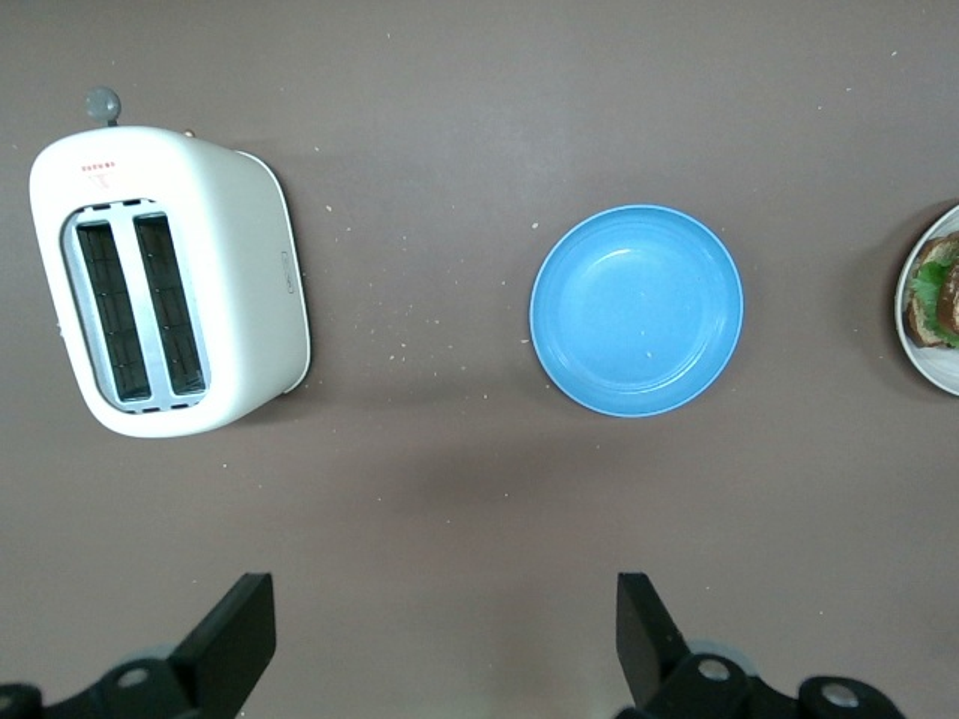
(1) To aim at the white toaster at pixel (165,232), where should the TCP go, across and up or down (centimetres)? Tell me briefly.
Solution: Roughly 23.0 centimetres to the left and 13.8 centimetres up.
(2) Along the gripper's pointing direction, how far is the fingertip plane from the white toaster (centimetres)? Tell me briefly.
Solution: The white toaster: 28.1 centimetres.
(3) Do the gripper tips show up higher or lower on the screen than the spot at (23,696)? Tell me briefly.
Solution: In the shot, the gripper tips appear higher than the spot at (23,696).
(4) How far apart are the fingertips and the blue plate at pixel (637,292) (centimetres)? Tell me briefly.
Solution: 44.0 centimetres from the fingertips.
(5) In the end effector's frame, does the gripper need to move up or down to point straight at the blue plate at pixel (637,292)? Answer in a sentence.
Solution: To aim directly at the blue plate at pixel (637,292), the end effector must shift, in its own frame, up.
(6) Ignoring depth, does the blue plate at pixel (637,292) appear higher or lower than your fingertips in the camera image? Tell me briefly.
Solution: In the camera image, the blue plate at pixel (637,292) appears higher than the fingertips.
